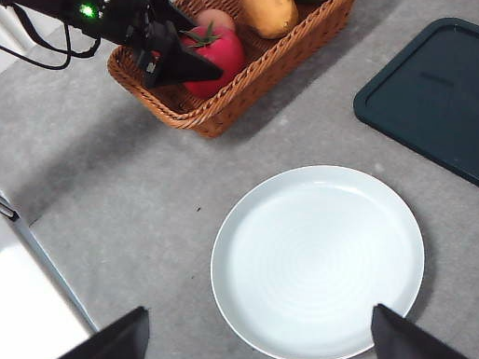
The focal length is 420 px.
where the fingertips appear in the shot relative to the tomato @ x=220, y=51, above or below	below
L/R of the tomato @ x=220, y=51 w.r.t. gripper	left
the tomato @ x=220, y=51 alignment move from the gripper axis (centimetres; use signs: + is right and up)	-4, 7
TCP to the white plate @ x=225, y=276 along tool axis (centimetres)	24
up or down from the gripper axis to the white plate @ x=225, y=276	down
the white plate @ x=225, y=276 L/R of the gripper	left
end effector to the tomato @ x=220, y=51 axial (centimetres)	40
